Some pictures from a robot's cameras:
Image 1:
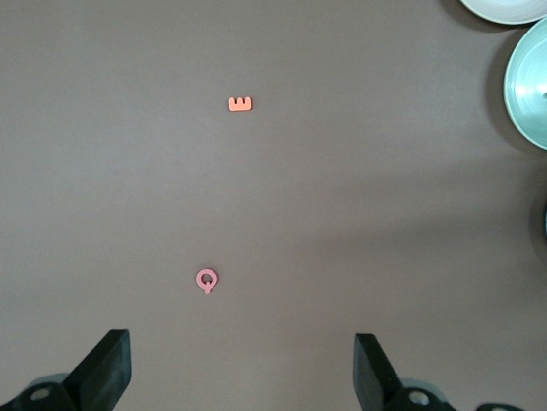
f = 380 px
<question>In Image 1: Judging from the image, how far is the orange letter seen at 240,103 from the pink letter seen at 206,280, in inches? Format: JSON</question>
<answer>{"value_in": 10.8}</answer>
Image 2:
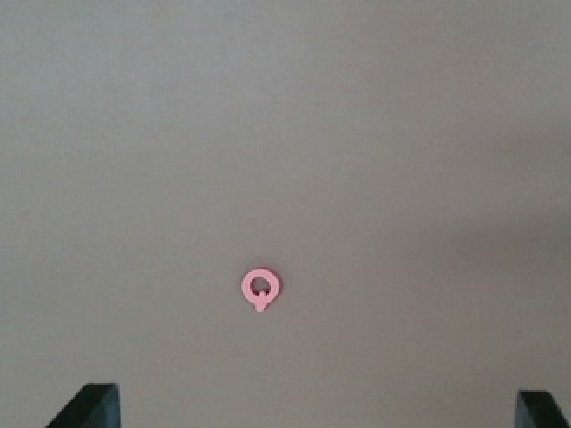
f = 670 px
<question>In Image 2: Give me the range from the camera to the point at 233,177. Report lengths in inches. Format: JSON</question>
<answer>{"value_in": 23.3}</answer>
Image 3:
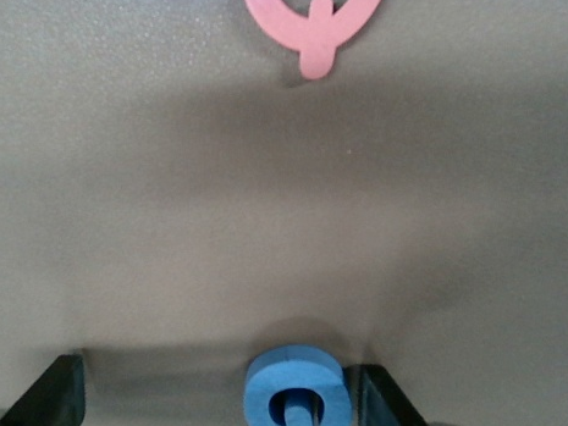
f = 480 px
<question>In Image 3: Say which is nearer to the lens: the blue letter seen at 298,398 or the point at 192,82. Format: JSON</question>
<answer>{"value": "point at 192,82"}</answer>
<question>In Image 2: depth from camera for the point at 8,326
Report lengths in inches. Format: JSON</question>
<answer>{"value_in": 25.5}</answer>
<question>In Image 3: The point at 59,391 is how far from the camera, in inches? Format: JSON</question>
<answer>{"value_in": 5.2}</answer>
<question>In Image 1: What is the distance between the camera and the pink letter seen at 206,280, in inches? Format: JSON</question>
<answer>{"value_in": 23.4}</answer>
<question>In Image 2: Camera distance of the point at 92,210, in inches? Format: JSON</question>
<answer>{"value_in": 24.2}</answer>
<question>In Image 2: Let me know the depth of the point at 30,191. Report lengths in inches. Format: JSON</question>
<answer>{"value_in": 24.4}</answer>
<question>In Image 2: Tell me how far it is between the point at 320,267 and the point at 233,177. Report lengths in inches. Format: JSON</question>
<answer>{"value_in": 4.3}</answer>
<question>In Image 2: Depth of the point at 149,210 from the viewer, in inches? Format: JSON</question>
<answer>{"value_in": 23.9}</answer>
